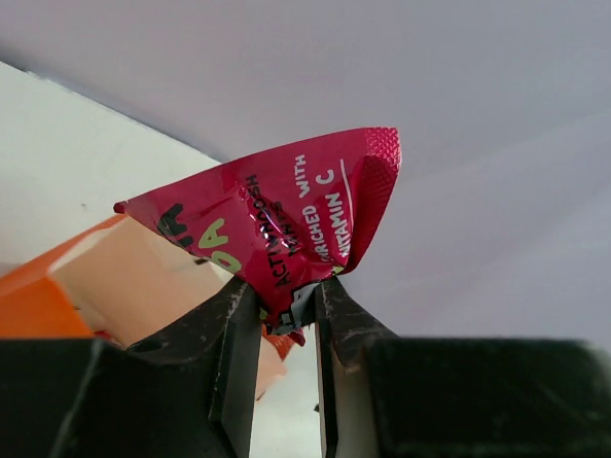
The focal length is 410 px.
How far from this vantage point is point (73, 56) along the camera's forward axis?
1.764 ft

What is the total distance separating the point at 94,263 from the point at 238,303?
0.378 meters

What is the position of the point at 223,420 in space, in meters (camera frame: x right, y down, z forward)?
(-0.017, 0.039, 0.082)

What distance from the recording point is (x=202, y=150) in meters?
0.780

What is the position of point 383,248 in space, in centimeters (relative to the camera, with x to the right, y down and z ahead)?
(18.9, 4.7, 98.2)

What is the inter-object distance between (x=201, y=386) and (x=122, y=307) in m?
0.438

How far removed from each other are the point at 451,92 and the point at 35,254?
0.667 m

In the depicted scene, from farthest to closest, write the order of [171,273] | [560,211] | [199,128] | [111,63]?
1. [560,211]
2. [199,128]
3. [111,63]
4. [171,273]

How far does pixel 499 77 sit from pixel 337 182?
67.6 cm

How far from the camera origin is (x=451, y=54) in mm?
604

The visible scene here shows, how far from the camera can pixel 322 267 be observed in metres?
0.122

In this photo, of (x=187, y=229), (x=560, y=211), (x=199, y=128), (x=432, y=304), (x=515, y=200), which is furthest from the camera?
(x=432, y=304)

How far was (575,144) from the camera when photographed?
78.7 centimetres

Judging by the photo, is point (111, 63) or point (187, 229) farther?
point (111, 63)

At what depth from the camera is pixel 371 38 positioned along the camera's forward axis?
0.562 metres

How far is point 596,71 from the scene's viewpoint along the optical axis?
669mm

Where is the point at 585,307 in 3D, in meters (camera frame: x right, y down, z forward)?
(0.504, 0.140, 0.720)

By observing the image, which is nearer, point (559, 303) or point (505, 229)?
point (559, 303)

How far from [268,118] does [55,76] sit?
12.83 inches

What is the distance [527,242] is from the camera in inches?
31.54

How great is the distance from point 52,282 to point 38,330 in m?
0.063

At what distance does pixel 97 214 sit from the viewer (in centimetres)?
56.5
